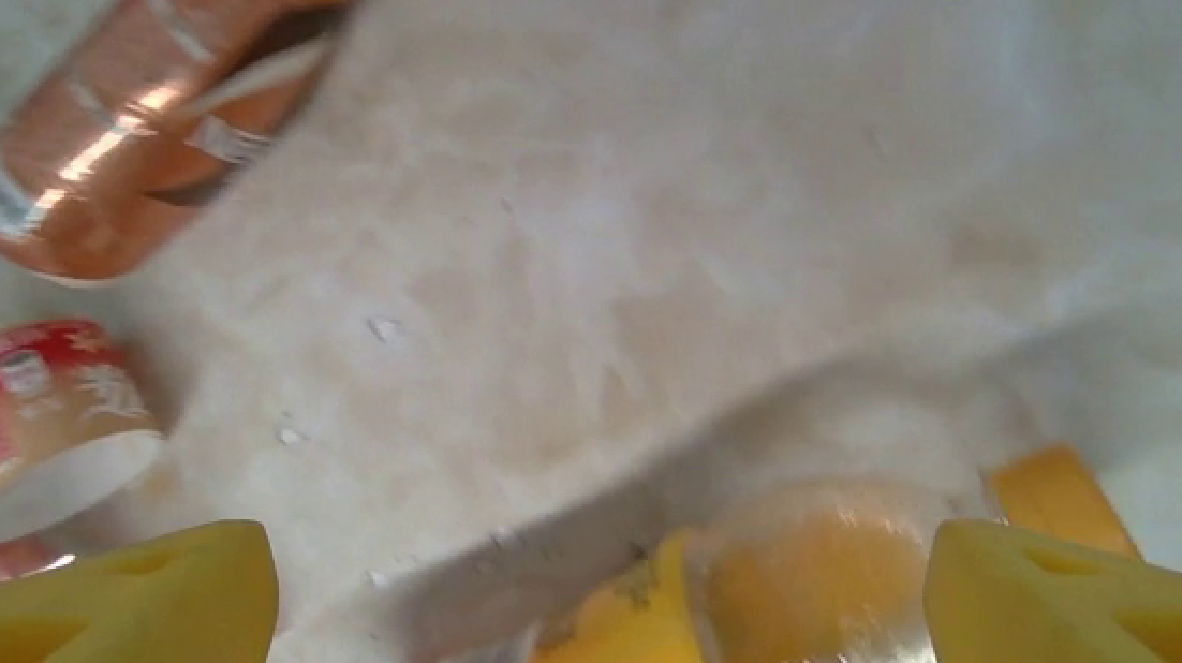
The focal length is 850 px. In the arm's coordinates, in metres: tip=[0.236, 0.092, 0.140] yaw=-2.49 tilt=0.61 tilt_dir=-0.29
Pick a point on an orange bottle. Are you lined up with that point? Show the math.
Orange bottle: at (769, 623)
Going straight down, the gripper lands at: (796, 397)
Error right in the picture ≈ 0.000 m
Error up in the picture ≈ -0.041 m
Picture right, in the arm's axes = (cos(yaw), sin(yaw)) = (cos(-2.49), sin(-2.49)) = (-0.795, -0.606)
Picture up, in the arm's axes = (-sin(yaw), cos(yaw)) = (0.606, -0.795)
Move = error right · picture right + error up · picture up = 0.000 · (-0.795, -0.606) + (-0.041) · (0.606, -0.795) = (-0.025, 0.033) m
New position = tip + move = (0.236, 0.092) + (-0.025, 0.033) = (0.211, 0.125) m
Distance to move = √((-0.025)² + 0.033²) = 0.041 m
Lined up (within 0.02 m)? 0.041 ≥ 0.02, so no
